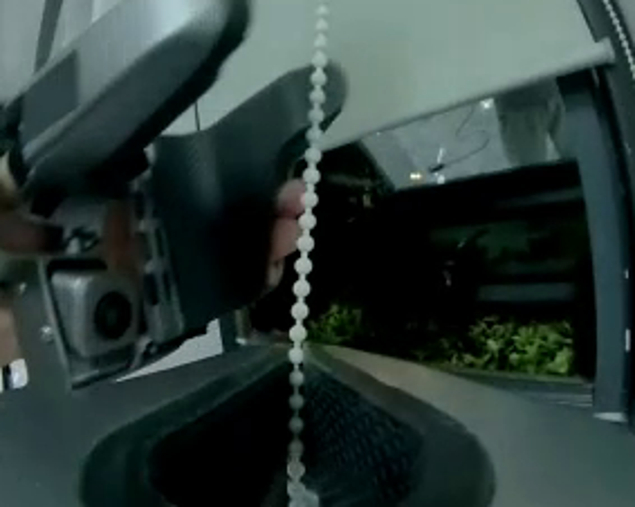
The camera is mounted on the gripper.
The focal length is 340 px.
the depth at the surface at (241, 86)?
Around 57.8 cm.

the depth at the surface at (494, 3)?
Around 27.8 cm.

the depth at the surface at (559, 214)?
Around 84.3 cm.

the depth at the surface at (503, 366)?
Around 72.9 cm.

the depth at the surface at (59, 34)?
Around 158.2 cm.

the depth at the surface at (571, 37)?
Around 24.3 cm.

